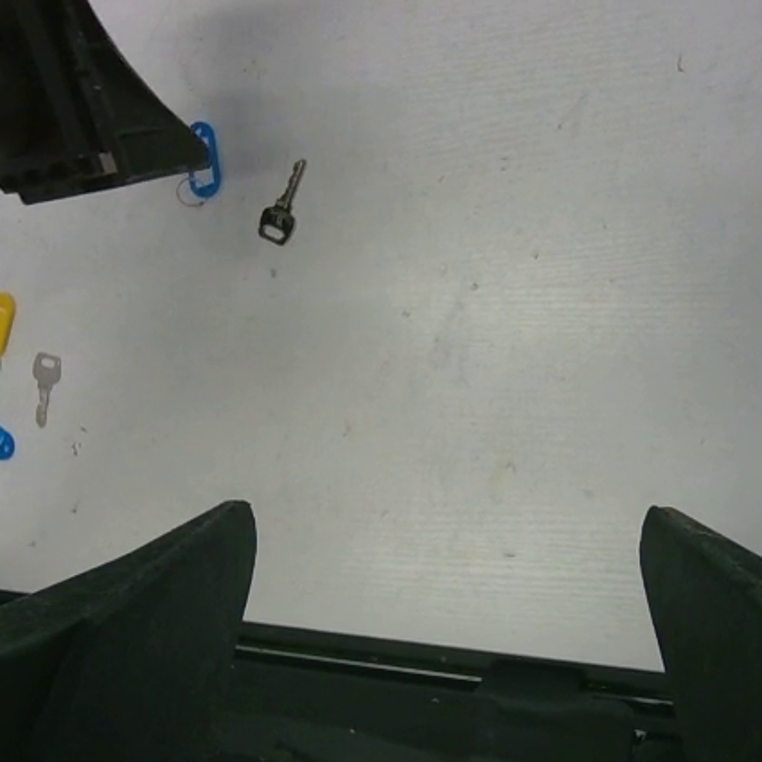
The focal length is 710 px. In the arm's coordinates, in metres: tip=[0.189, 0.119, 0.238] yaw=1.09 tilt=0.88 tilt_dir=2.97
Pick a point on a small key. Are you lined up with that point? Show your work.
Small key: at (277, 223)
Where the gripper would land if lowered straight down: (607, 448)
Gap right in the picture ≈ -0.201 m
Gap up in the picture ≈ 0.132 m
Picture right, in the arm's axes = (cos(yaw), sin(yaw)) = (cos(1.09), sin(1.09)) = (0.462, 0.887)
Picture up, in the arm's axes = (-sin(yaw), cos(yaw)) = (-0.887, 0.462)
Move = gap right · picture right + gap up · picture up = -0.201 · (0.462, 0.887) + 0.132 · (-0.887, 0.462) = (-0.210, -0.117) m
Goal = tip + move = (0.189, 0.119) + (-0.210, -0.117) = (-0.021, 0.002) m
Distance to move = √((-0.210)² + (-0.117)²) = 0.240 m
Lined up (within 0.02 m)? 0.240 ≥ 0.02, so no
